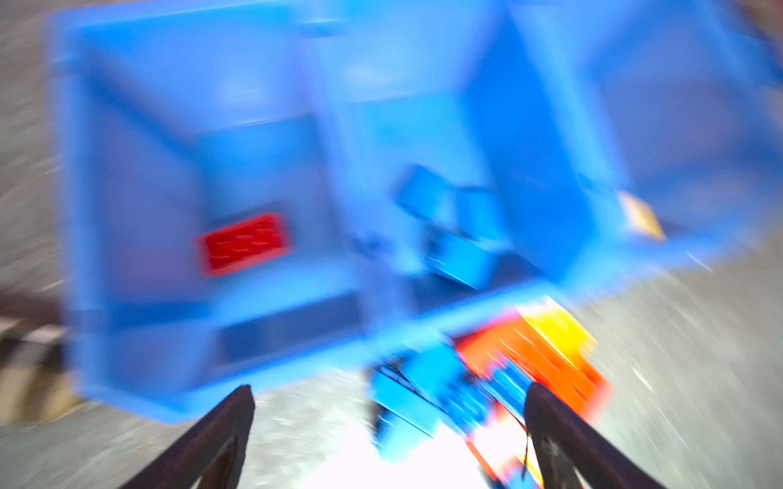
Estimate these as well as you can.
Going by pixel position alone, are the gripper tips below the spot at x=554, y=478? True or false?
False.
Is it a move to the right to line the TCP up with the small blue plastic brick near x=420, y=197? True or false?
True.
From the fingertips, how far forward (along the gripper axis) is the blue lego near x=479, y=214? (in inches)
Something like 7.3in.
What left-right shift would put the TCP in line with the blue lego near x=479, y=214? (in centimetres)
It's 8.8cm right.
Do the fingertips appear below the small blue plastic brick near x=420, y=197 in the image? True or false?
True.
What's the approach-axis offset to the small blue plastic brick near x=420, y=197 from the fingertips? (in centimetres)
Still 18.9cm.
